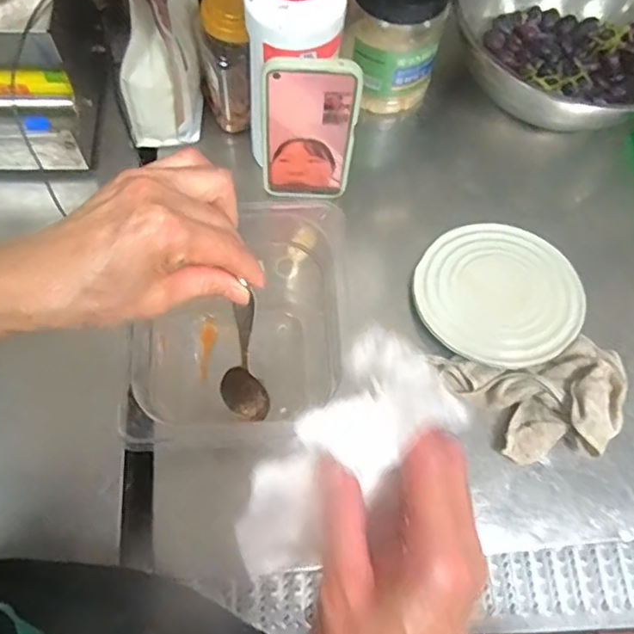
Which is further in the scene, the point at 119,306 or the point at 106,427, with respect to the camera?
the point at 106,427

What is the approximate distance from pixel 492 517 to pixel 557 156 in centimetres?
43.3

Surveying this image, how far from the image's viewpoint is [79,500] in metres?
0.507

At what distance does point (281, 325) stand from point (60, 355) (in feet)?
0.654

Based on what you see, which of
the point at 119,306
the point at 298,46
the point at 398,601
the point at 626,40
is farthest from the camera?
the point at 626,40

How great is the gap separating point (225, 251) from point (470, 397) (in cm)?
31.2

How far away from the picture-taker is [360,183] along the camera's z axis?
704 mm

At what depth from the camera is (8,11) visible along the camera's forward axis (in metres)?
0.500

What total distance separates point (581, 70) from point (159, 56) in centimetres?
42.4

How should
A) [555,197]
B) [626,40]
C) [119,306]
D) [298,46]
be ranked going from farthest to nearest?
1. [555,197]
2. [626,40]
3. [298,46]
4. [119,306]

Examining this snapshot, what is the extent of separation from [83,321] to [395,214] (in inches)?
20.21

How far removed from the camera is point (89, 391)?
536 millimetres

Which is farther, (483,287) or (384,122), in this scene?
(384,122)

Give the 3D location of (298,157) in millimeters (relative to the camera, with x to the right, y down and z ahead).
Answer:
(-17, -146, 554)

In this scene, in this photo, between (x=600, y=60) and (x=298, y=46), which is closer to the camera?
(x=298, y=46)

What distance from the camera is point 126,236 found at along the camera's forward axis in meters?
0.267

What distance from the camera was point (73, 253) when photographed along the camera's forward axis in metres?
0.273

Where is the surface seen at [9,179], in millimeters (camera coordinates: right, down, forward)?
(-307, -138, 595)

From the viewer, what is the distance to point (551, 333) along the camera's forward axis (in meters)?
0.541

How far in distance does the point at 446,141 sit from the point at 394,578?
555mm

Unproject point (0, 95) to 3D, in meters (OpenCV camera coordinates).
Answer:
(-0.306, -0.215, 0.573)

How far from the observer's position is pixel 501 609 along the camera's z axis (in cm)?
119.7

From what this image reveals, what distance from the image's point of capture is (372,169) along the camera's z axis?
69.6cm
